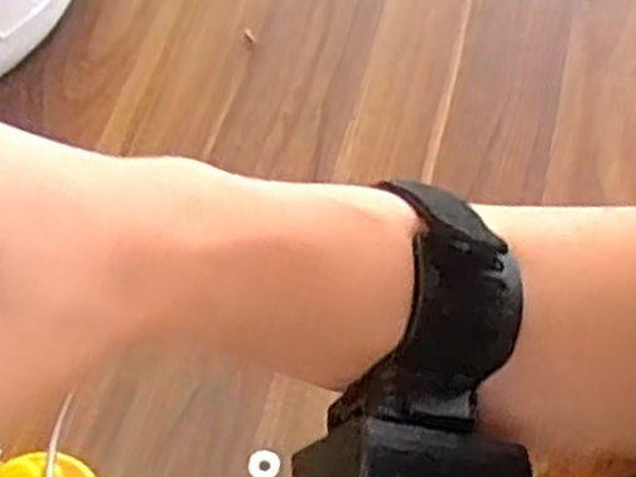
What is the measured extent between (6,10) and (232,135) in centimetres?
11.8

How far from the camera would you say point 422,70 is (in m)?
0.515

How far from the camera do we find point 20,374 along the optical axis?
7.91 inches

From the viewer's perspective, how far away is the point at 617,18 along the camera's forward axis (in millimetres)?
526

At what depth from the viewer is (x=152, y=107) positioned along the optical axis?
20.57 inches

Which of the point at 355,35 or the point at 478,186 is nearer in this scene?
the point at 478,186

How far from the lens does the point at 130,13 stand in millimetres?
559

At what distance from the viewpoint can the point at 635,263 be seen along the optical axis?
0.979 feet

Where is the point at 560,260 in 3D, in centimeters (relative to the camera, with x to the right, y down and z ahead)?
(7.5, 0.7, 29.3)

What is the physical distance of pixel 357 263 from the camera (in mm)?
255

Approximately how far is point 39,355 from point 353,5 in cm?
38.4

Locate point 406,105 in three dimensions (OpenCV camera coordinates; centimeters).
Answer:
(4.7, -6.9, 50.6)

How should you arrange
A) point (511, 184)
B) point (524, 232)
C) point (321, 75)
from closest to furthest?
point (524, 232) < point (511, 184) < point (321, 75)

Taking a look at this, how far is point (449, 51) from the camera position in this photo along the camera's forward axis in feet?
1.702

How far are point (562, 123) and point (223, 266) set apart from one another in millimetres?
300

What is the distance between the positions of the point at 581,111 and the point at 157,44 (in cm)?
23.0

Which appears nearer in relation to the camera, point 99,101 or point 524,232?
point 524,232

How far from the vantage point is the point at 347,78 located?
518 millimetres

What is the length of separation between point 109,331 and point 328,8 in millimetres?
371

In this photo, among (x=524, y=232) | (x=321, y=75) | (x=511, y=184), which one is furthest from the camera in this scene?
(x=321, y=75)

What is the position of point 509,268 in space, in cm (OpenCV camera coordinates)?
(5.5, 0.8, 27.6)

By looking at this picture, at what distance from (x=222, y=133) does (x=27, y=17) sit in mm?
107

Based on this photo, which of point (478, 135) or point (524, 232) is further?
point (478, 135)
